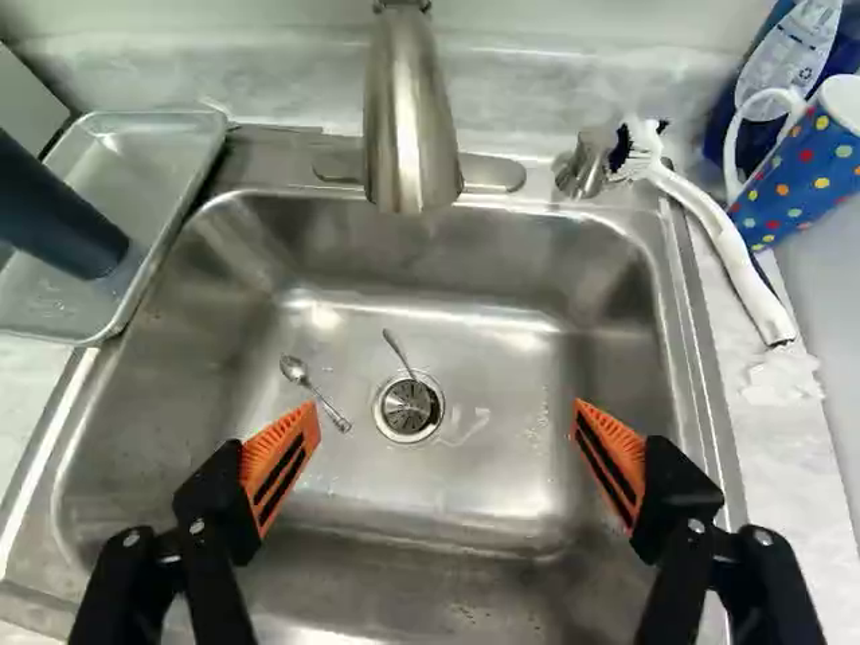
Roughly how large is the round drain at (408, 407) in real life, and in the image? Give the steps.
Physical size ~ 10.8 cm
Opposite edges: (375, 419), (441, 397)
Size in the image = sqrt((441 - 375)**2 + (419 - 397)**2) = 70 px
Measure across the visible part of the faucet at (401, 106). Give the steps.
Physical size ~ 4.2 cm
Opposite edges: (364, 106), (449, 106)
Size in the image = 449 - 364 = 85 px
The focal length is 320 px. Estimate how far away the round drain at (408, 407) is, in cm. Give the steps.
Depth = focal length * physical size / size in the image = 320 * 10.8 / 70 = 49.4 cm
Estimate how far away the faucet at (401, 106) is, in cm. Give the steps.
Depth = focal length * physical size / size in the image = 320 * 4.2 / 85 = 15.8 cm
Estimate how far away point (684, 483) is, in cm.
11.0
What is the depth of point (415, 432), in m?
0.489
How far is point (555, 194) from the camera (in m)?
0.379
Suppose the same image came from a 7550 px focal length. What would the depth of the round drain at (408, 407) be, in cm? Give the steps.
Depth = focal length * physical size / size in the image = 7550 * 10.8 / 70 = 1164.9 cm
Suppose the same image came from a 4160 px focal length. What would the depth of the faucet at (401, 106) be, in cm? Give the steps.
Depth = focal length * physical size / size in the image = 4160 * 4.2 / 85 = 205.6 cm
